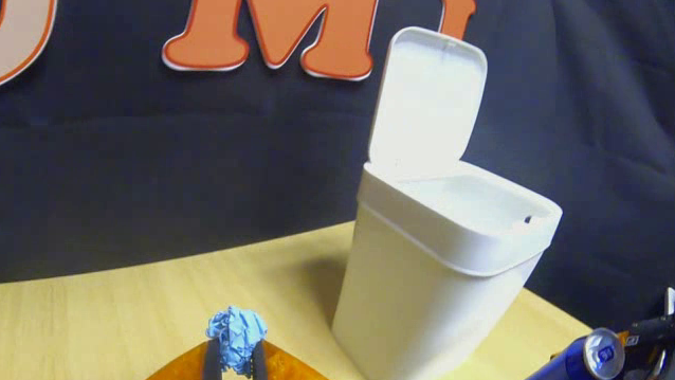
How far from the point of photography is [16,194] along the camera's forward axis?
27.1cm

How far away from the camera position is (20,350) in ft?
0.781

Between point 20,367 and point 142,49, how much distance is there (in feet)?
1.535

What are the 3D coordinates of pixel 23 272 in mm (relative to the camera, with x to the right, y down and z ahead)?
(-445, 142, 321)

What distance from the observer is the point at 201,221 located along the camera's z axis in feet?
1.538

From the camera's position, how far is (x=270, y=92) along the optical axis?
16.50 inches

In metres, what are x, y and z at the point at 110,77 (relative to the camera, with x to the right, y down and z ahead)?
(-0.230, -0.142, 0.281)

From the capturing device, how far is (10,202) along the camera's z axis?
0.269 meters

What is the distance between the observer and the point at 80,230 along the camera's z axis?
1.166 ft

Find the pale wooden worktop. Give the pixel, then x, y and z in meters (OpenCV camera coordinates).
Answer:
[65, 362], at (-0.309, 0.247, 0.259)

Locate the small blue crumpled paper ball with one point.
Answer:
(236, 336)

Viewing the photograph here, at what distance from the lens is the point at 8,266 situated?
301mm

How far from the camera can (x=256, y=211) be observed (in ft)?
1.700

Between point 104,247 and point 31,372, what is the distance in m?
0.237
